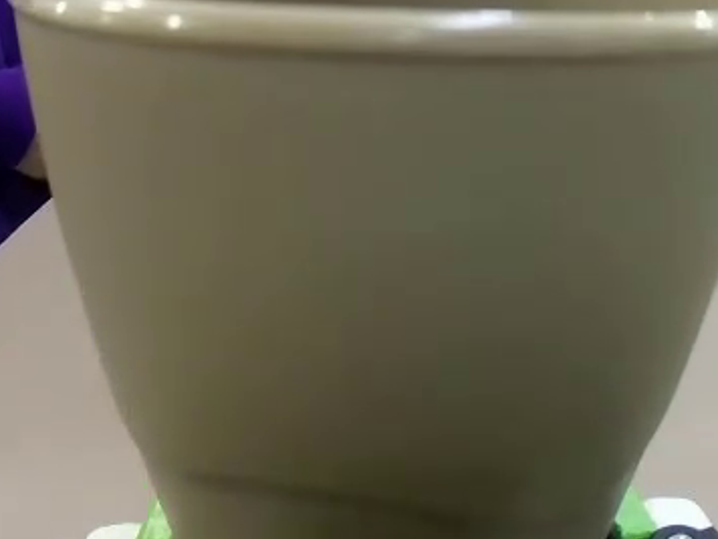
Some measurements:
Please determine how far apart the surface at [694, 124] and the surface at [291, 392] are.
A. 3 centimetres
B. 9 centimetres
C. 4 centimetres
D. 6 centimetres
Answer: C.
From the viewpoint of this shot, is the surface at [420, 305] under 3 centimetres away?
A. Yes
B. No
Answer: B.
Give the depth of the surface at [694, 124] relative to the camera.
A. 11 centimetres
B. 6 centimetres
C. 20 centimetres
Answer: B.
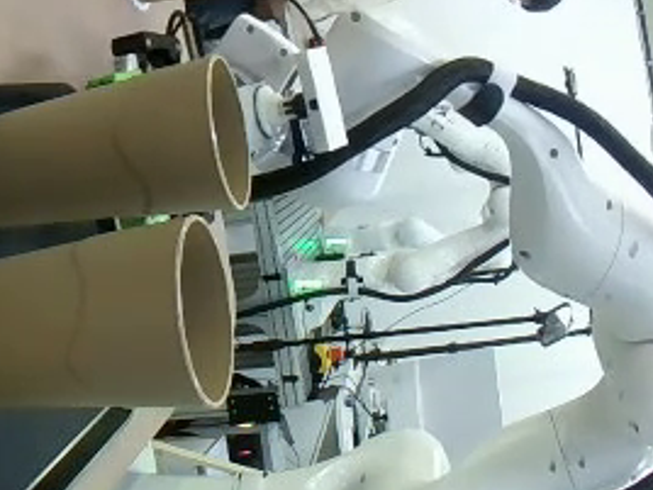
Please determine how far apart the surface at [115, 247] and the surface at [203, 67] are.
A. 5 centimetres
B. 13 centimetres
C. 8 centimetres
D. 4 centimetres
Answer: B.
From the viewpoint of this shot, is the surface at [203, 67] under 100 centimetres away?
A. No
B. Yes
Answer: B.
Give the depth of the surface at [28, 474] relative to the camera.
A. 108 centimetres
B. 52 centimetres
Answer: B.
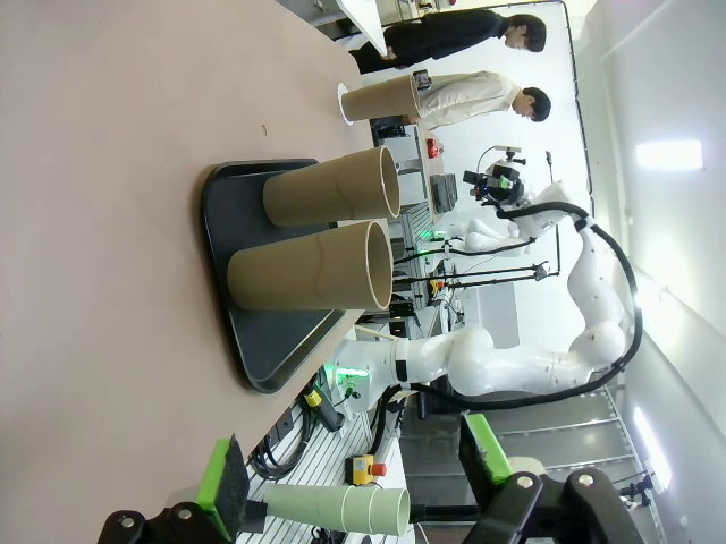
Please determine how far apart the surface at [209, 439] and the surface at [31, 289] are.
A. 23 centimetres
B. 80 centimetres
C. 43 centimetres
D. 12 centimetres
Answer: A.
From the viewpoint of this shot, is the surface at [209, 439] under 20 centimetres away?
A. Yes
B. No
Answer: B.
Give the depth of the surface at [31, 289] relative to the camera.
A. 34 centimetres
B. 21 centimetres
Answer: B.
